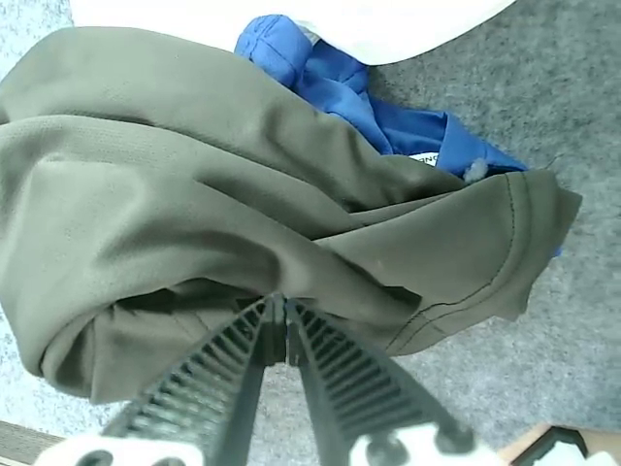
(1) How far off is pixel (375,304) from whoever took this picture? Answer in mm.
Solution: Approx. 189 mm.
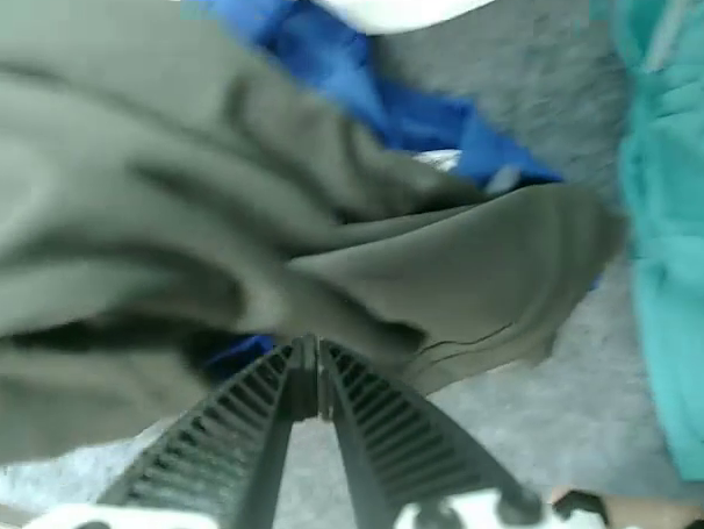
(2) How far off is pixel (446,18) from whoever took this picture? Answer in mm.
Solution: Approx. 179 mm.
